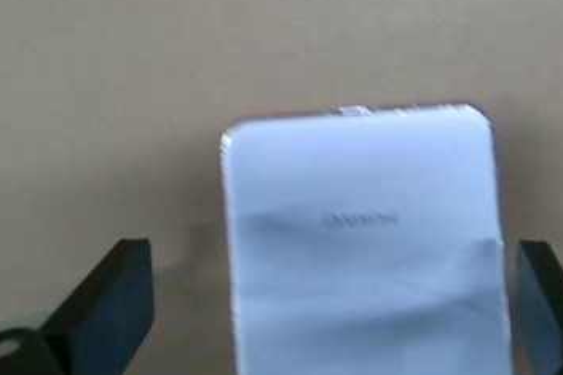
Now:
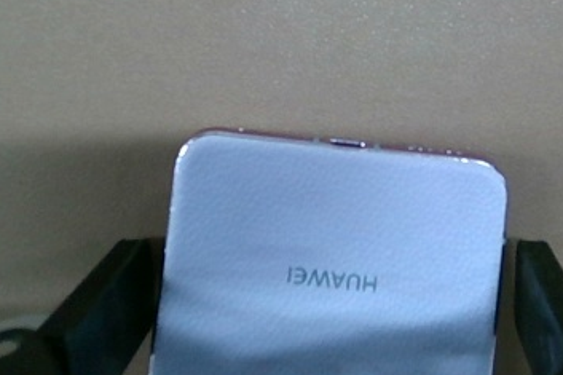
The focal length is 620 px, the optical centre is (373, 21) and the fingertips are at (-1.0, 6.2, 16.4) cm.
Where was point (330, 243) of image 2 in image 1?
[355, 193]
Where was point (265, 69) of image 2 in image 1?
[281, 64]
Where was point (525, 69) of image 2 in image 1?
[497, 24]
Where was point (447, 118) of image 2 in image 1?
[439, 78]
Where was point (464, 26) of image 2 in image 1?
out of view
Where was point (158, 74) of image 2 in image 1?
[198, 84]
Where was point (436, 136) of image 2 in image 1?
[432, 94]
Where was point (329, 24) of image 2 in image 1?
[326, 18]
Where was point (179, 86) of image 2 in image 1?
[216, 91]
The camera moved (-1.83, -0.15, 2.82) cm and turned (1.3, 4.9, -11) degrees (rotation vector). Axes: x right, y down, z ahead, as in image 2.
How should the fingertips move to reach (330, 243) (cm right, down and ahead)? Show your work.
Same point in image 1: (355, 193)
Lens distortion: small
Corrected for the turn = (355, 193) rotated by (-1.3, -4.9, 11) degrees = (267, 198)
Shift in x = 267 - 330 = -63 px
Pixels from centre = 267 - 373 = -106 px
Depth = (focal length * move right - pixels from centre * move ahead) / shift = (620 * (-1.83) - (-106) * 2.82) / (-63) = (-1134.6 - (-298.92)) / (-63) = -835.68 / (-63) = 13.3 cm
Right of the camera = (x - centre x) * depth / focal length = (330 - 373) * 13.3 / 620 = -0.9 cm
Down from the camera = (y - centre y) * depth / focal length = (243 - 21) * 13.3 / 620 = 4.8 cm
From the fingertips = (right, down, depth) - fingertips = (-0.9, 4.8, 13.3) - (-1.0, 6.2, 16.4) = (0.1, -1.4, -3.1) cm
Would closing now pinch that exact spot? maybe
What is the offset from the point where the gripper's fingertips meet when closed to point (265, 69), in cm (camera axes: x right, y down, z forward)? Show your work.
Same point in image 1: (281, 64)
Lens distortion: small
Corrected for the turn = (281, 64) rotated by (-1.3, -4.9, 11) degrees = (218, 55)
Shift in x = 218 - 265 = -47 px
Pixels from centre = 218 - 373 = -155 px
Depth = (focal length * move right - pixels from centre * move ahead) / shift = (620 * (-1.83) - (-155) * 2.82) / (-47) = (-1134.6 - (-437.1)) / (-47) = -697.5 / (-47) = 14.8 cm
Right of the camera = (x - centre x) * depth / focal length = (265 - 373) * 14.8 / 620 = -2.6 cm
Down from the camera = (y - centre y) * depth / focal length = (69 - 21) * 14.8 / 620 = 1.1 cm
From the fingertips = (right, down, depth) - fingertips = (-2.6, 1.1, 14.8) - (-1.0, 6.2, 16.4) = (-1.6, -5.1, -1.6) cm
Would closing now pinch that exact spot? no
